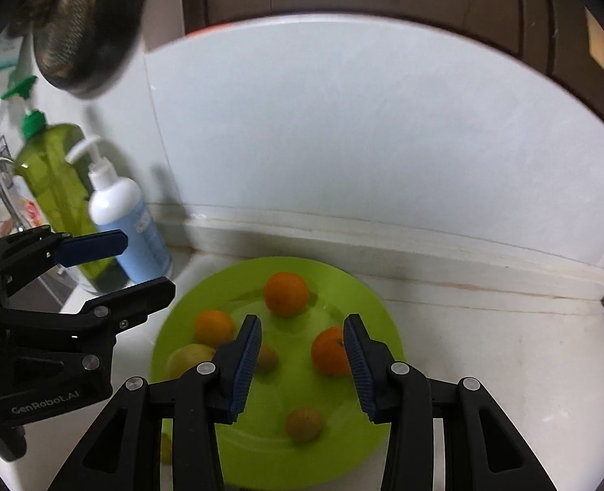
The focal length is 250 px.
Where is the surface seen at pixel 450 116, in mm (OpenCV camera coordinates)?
(115, -101, 151)

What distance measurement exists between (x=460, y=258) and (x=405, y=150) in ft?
0.425

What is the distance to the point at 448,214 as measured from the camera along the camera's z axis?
0.692 feet

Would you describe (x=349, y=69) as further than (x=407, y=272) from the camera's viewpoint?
No

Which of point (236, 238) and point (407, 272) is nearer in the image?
point (407, 272)

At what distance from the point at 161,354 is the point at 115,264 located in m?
0.140

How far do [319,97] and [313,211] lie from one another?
11.2 cm

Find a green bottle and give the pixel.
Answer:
[51, 169]

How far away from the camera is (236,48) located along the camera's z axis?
147mm

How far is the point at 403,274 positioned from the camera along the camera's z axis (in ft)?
0.845

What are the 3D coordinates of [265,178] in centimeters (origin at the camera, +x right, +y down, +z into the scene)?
(-3.5, -6.4, 23.2)

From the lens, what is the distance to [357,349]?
8.3 cm

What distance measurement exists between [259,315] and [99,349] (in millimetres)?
172

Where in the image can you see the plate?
(371, 303)

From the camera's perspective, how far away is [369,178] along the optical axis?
208 mm

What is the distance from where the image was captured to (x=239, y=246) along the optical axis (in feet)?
0.930

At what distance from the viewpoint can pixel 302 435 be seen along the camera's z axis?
137 millimetres

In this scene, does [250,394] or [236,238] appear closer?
[250,394]

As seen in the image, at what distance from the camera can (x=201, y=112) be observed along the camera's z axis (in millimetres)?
192
